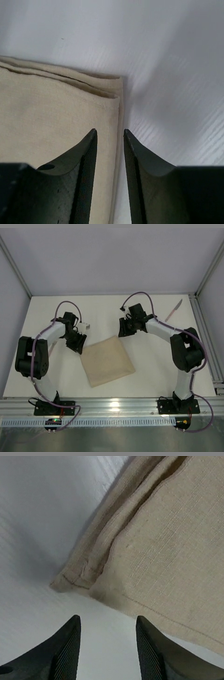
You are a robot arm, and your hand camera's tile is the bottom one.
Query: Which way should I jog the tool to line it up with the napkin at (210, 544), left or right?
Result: right
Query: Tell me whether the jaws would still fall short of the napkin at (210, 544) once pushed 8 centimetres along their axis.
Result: no
